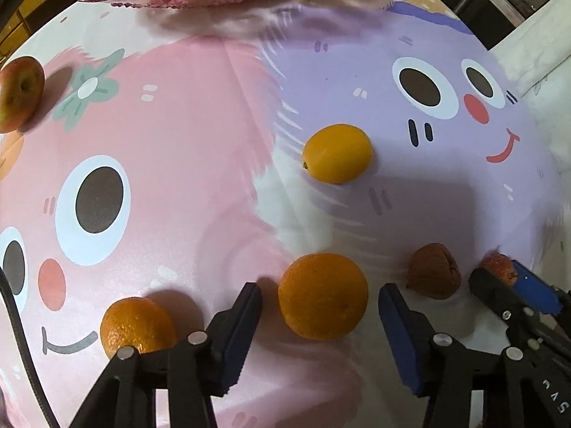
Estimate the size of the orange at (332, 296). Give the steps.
Actual size ≈ 3.8 cm
Edge pixels: (279, 296), (368, 296)
Size in pixels = 368 − 279 = 89 px
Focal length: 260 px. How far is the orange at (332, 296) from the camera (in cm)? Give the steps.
Distance from the camera = focal length × actual size ÷ size in pixels = 260 × 3.8 ÷ 89 = 11.1 cm
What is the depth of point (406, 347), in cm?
7.8
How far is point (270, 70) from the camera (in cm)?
15.3
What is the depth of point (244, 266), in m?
0.129
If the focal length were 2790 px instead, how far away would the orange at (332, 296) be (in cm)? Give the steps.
Distance from the camera = focal length × actual size ÷ size in pixels = 2790 × 3.8 ÷ 89 = 119.1 cm
